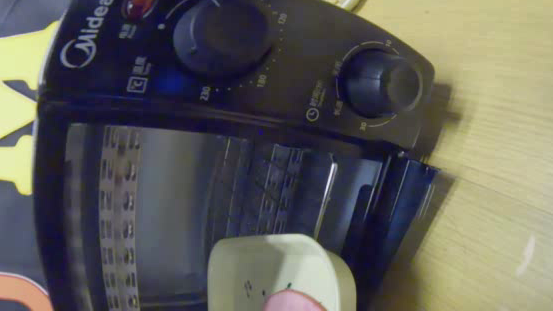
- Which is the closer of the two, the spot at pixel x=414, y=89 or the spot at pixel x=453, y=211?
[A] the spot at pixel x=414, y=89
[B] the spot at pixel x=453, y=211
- A
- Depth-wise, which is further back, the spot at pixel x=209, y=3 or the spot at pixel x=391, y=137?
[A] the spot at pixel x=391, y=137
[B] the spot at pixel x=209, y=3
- A
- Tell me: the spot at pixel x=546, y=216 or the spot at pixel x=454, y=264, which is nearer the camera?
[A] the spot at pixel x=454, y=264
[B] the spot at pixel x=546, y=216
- B
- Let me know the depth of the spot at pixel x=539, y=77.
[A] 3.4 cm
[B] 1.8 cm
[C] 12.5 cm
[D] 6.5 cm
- C
